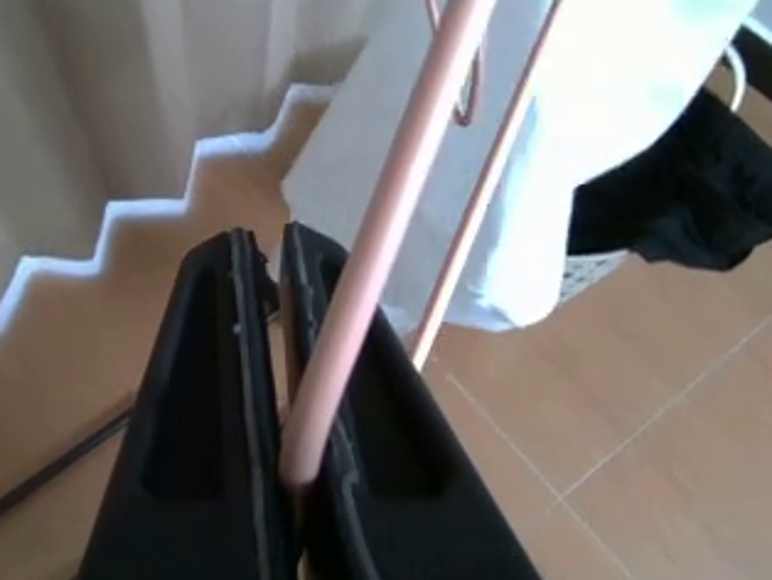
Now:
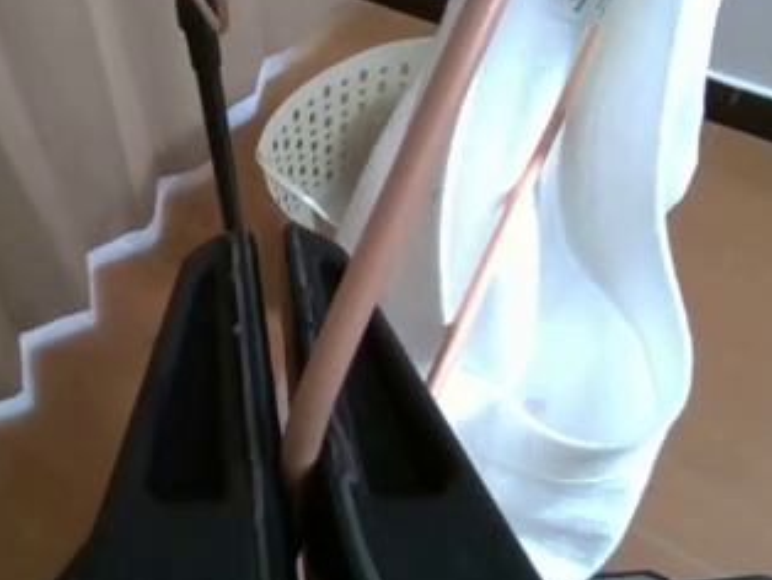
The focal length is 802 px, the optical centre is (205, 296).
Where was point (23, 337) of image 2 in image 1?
[110, 205]
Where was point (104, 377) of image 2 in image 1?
[176, 265]
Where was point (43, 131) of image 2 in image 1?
[188, 14]
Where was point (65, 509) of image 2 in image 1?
[103, 381]
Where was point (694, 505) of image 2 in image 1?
out of view
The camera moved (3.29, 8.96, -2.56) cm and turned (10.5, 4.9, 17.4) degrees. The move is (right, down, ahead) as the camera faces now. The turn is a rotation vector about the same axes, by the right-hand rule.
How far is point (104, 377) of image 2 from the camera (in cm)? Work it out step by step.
Match in image 1: (176, 265)
Lens distortion: small
With the camera's turn undone = (176, 265) rotated by (-10.5, -4.9, -17.4) degrees = (121, 432)
Disparity in y = 432 - 377 = 55 px
Pixels from centre = 432 - 296 = 136 px
Depth = (focal length * move down - pixels from centre * move ahead) / disparity = (802 * 8.96 - 136 * (-2.56)) / 55 = (7185.92 - (-348.16)) / 55 = 7534.08 / 55 = 137.0 cm
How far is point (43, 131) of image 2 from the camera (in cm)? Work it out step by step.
Match in image 1: (188, 14)
Lens distortion: small
With the camera's turn undone = (188, 14) rotated by (-10.5, -4.9, -17.4) degrees = (63, 194)
Disparity in y = 194 - 131 = 63 px
Pixels from centre = 194 - 296 = -102 px
Depth = (focal length * move down - pixels from centre * move ahead) / disparity = (802 * 8.96 - (-102) * (-2.56)) / 63 = (7185.92 - 261.12) / 63 = 6924.8 / 63 = 109.9 cm
